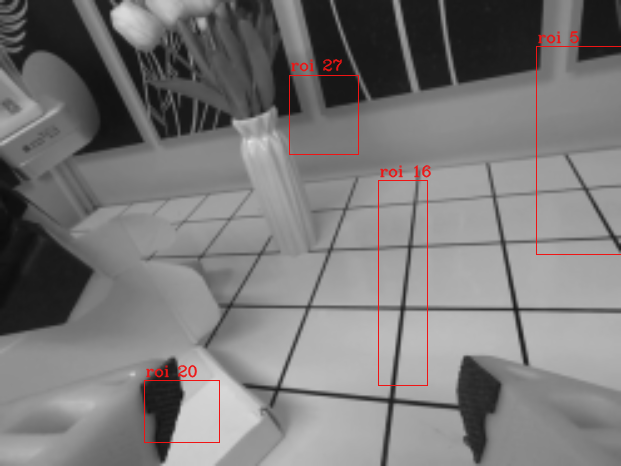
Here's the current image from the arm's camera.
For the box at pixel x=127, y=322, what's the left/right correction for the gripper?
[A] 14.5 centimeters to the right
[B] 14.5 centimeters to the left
B
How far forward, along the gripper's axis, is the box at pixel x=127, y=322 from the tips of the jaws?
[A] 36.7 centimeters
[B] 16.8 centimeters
B
